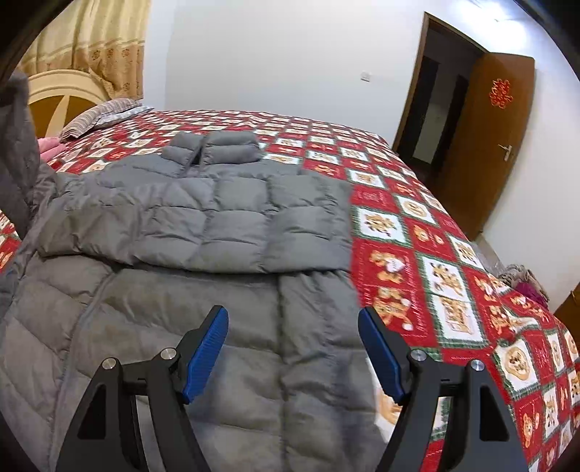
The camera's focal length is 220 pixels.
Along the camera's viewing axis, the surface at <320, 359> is 134 mm out.
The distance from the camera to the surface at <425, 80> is 2427 mm.
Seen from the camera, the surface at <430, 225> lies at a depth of 364 mm.
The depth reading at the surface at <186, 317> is 143 mm.
